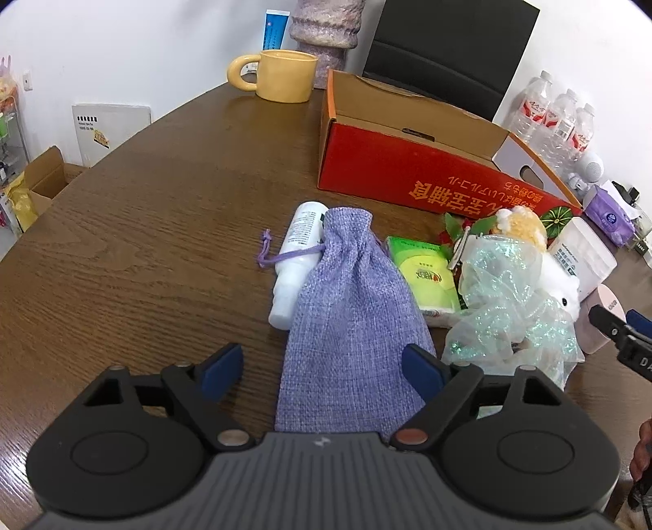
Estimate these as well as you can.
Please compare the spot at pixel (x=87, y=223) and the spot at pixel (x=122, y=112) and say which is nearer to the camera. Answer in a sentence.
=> In this photo, of the spot at pixel (x=87, y=223) and the spot at pixel (x=122, y=112), the one closer to the camera is the spot at pixel (x=87, y=223).
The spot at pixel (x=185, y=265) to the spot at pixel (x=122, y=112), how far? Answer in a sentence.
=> Between the spot at pixel (x=185, y=265) and the spot at pixel (x=122, y=112), the distance is 89.9 cm.
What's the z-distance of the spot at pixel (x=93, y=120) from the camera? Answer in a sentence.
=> Measured from the camera, the spot at pixel (x=93, y=120) is 73.2 cm away.
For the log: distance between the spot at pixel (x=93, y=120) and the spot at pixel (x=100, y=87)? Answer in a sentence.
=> The spot at pixel (x=100, y=87) lies at a distance from the spot at pixel (x=93, y=120) of about 13.6 cm.
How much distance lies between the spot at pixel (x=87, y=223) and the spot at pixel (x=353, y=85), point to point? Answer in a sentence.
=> Between the spot at pixel (x=87, y=223) and the spot at pixel (x=353, y=85), the distance is 38.6 cm.
